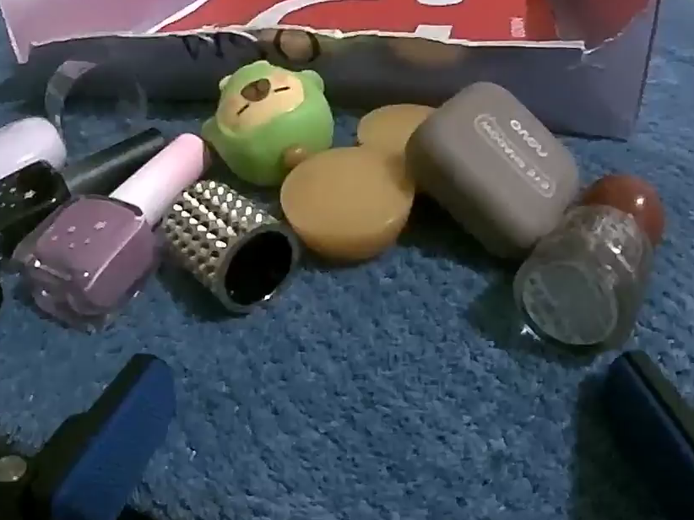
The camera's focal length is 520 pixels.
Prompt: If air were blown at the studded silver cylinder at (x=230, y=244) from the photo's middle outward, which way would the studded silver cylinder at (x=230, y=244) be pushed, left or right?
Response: left

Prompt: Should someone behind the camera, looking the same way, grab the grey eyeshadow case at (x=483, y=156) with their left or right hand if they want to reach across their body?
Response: left

